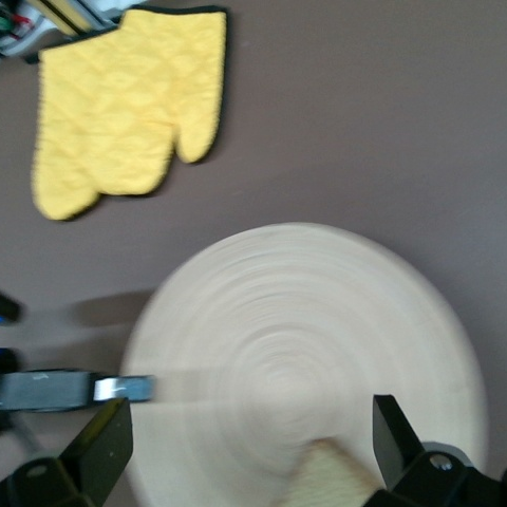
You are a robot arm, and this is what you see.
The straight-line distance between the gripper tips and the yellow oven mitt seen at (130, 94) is 16.5 inches.
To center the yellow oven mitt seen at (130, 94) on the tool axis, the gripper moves 6.1 inches to the left and 8.2 inches up.
